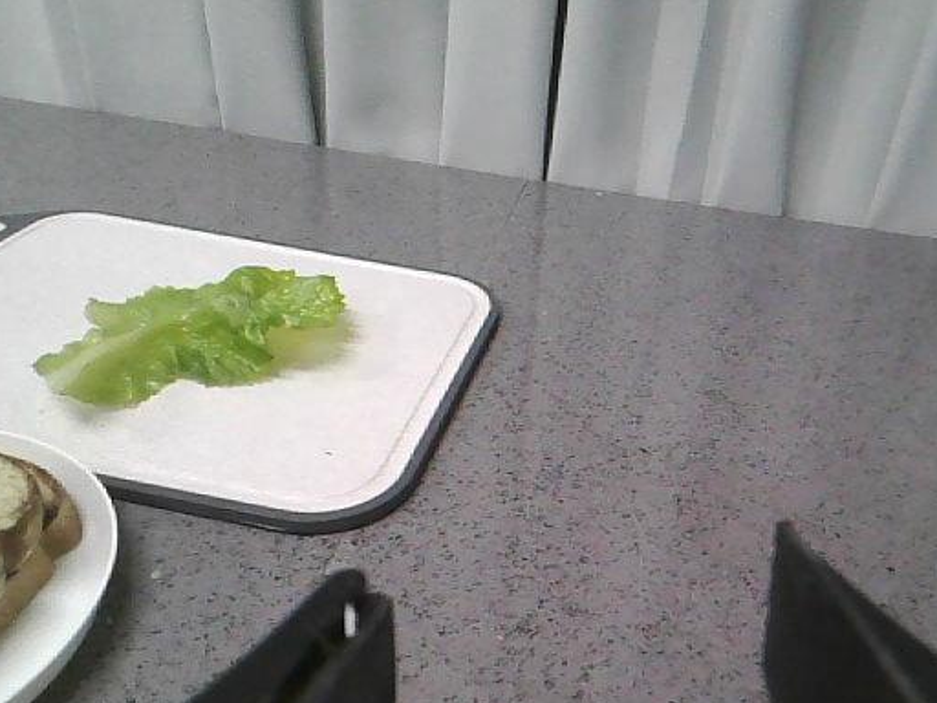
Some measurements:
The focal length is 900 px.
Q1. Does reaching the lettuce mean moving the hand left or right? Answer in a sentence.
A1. To bring the tool in line with the lettuce, nudge it left.

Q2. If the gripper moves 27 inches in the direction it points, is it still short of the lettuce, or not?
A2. No

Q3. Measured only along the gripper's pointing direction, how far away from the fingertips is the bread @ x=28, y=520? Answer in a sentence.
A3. Moving straight along its axis, the tool tip reaches the level of the bread @ x=28, y=520 after 7.5 inches.

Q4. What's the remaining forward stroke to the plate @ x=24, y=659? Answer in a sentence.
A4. Only counting the approach direction, the plate @ x=24, y=659 is forward of the fingertip plane by 6.1 inches.

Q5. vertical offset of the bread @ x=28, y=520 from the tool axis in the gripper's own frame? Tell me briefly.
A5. You'd move 3.6 inches down.

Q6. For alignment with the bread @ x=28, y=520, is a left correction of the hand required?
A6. Yes

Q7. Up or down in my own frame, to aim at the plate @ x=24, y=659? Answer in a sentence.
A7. In the wrist camera frame, the gripper points at the plate @ x=24, y=659 by going down.

